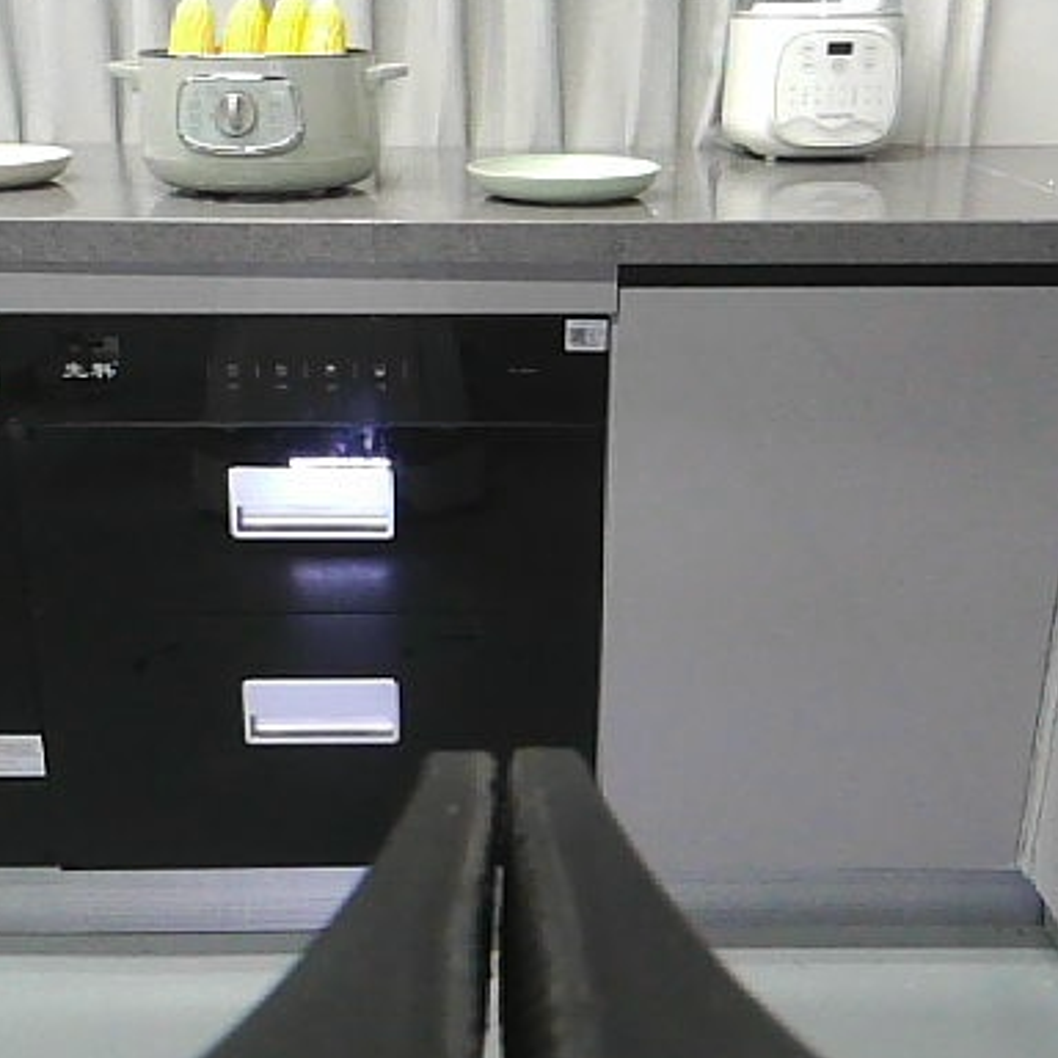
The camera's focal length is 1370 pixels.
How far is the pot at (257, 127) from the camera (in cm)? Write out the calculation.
Actual span ≈ 12.7 cm
Endpoints: (257, 56), (257, 194)
Span in pixels = 194 − 56 = 138 px
Depth = focal length × actual span ÷ span in pixels = 1370 × 12.7 ÷ 138 = 126.1 cm
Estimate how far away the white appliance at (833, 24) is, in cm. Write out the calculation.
Actual span ≈ 20.0 cm
Endpoints: (731, 24), (902, 24)
Span in pixels = 902 − 731 = 171 px
Depth = focal length × actual span ÷ span in pixels = 1370 × 20.0 ÷ 171 = 160.2 cm
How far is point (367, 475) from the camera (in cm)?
136.1
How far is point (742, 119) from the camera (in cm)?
170.1
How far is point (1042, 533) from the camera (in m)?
1.38
